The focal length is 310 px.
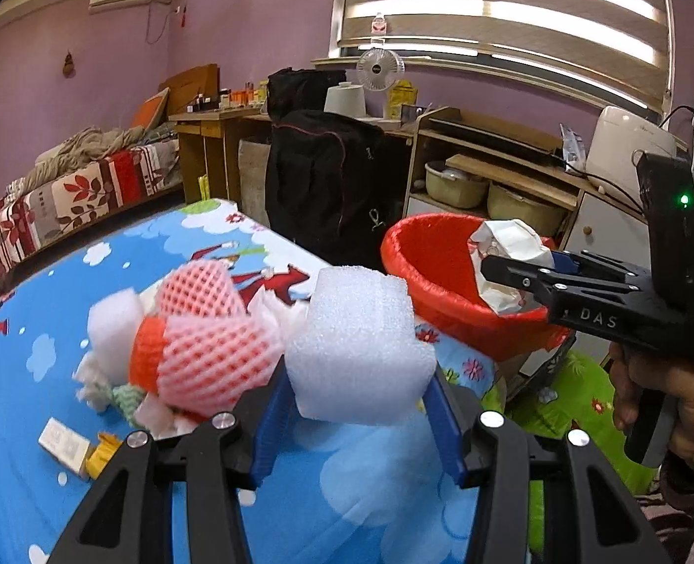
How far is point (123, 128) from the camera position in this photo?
239.4cm

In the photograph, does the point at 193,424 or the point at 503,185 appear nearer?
the point at 193,424

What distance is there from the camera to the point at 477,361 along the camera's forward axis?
26.7cm

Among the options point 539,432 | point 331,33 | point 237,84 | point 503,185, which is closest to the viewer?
point 539,432

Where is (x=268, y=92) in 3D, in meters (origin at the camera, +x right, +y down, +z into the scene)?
(-0.331, -0.783, 1.057)

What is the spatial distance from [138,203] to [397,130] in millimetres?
1907

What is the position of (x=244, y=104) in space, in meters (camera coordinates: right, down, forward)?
(-0.667, -1.141, 1.644)

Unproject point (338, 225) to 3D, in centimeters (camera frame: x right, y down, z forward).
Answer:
(-2.6, -17.3, 92.8)

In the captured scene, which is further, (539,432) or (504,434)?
(539,432)

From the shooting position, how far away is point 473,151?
31.27 inches

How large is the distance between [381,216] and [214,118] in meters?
1.03

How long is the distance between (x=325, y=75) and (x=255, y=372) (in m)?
1.16

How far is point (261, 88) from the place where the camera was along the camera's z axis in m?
1.50

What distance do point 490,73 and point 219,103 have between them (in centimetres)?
167.1

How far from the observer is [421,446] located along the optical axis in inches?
7.82

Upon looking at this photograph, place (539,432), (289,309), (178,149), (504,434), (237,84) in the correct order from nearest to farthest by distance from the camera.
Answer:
(504,434) < (289,309) < (539,432) < (237,84) < (178,149)

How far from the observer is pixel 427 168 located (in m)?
0.83

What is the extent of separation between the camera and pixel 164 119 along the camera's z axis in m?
2.37

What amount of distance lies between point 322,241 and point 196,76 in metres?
2.10

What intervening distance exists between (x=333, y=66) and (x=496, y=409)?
150.2 cm

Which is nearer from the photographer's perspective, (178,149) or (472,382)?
(472,382)

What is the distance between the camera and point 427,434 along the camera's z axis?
20.6cm

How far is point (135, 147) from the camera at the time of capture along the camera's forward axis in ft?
5.78
